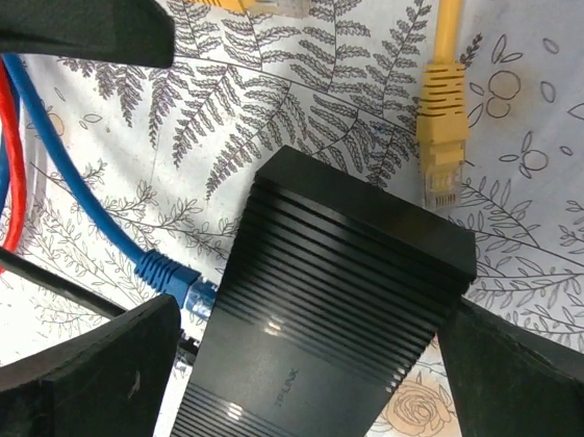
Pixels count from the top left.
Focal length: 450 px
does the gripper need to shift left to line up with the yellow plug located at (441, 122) No.
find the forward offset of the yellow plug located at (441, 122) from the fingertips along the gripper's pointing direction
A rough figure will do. Roughly 3 centimetres.
